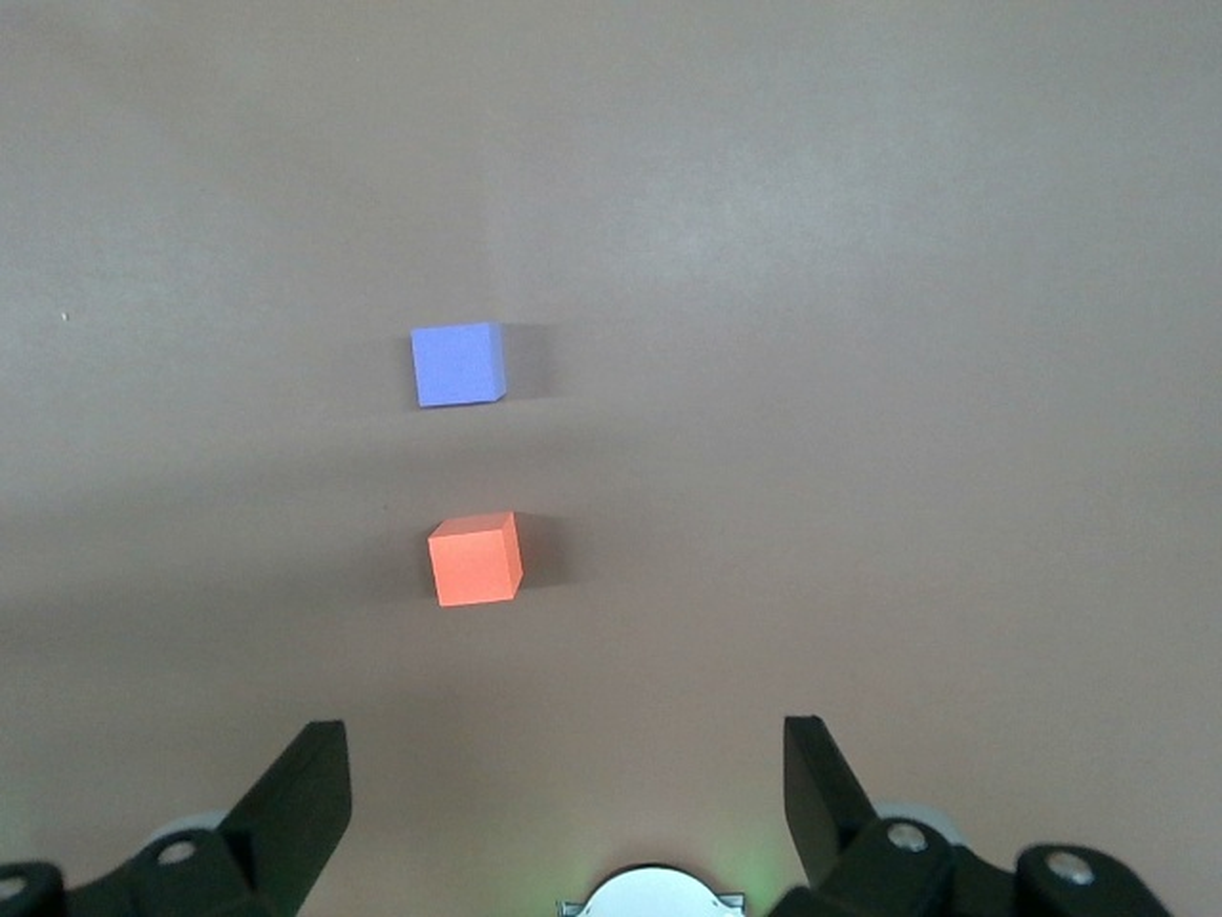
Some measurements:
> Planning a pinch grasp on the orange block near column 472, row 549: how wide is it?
Roughly 72 mm.
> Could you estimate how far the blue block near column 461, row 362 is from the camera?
Roughly 572 mm.
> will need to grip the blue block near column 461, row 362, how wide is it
Roughly 68 mm.
